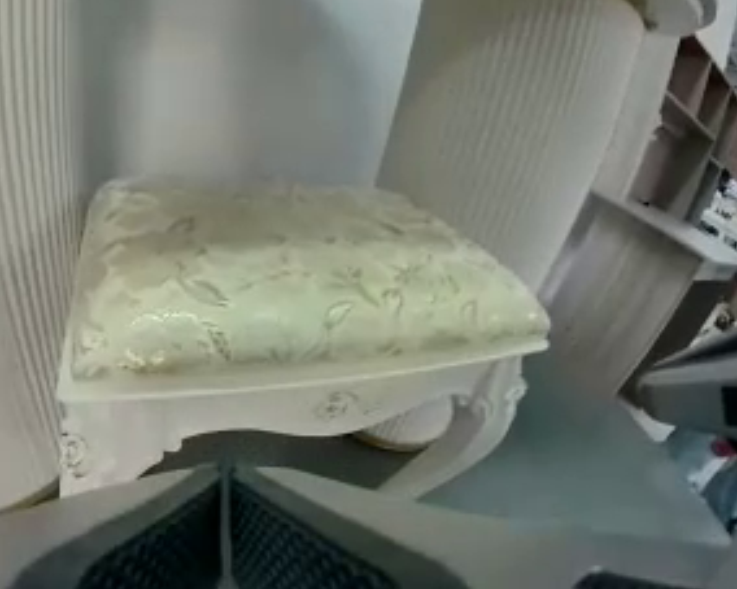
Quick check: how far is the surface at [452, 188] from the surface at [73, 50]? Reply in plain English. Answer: The distance is about 16.2 inches.
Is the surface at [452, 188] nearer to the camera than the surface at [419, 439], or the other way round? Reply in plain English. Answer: That would be the surface at [452, 188].
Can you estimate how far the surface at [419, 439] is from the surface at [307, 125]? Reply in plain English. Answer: About 23.8 inches apart.
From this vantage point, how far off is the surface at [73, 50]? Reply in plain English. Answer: The surface at [73, 50] sits about 8.5 inches away.
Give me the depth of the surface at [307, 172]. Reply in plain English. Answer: About 30.0 inches from the camera.
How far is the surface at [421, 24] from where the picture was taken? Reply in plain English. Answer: It's roughly 17.6 inches from the lens.
